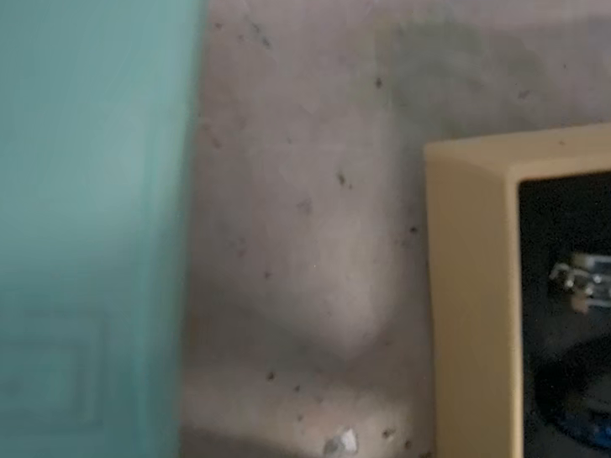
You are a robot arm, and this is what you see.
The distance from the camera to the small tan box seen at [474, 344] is 3.2 inches.
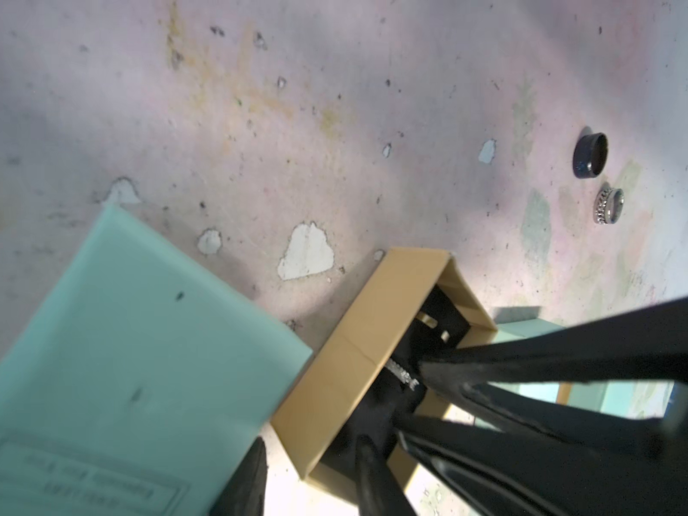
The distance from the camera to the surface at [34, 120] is 2.2 inches.
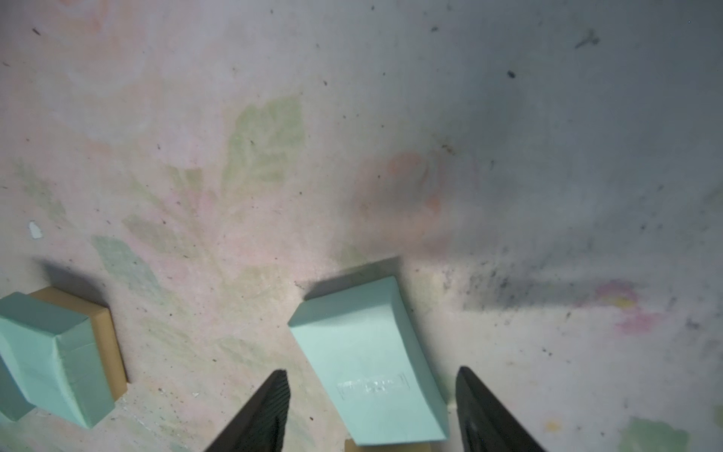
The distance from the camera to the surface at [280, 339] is 5.7 inches.
